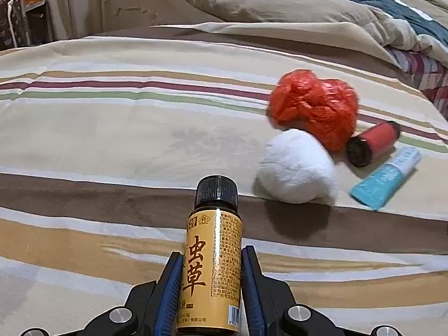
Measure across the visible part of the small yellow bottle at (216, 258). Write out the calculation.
Real span ≈ 2.1 cm
Edge pixels: (184, 257), (241, 260)
Span in pixels = √((241 - 184)² + (260 - 257)²) = 57 px
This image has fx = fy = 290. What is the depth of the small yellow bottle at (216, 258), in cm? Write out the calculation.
Depth = focal length · real span / span in pixels = 290 · 2.1 / 57 = 10.7 cm
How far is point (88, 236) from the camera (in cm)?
14.3
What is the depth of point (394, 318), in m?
0.12
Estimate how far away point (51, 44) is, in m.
0.30
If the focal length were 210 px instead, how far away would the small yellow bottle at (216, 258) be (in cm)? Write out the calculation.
Depth = focal length · real span / span in pixels = 210 · 2.1 / 57 = 7.7 cm
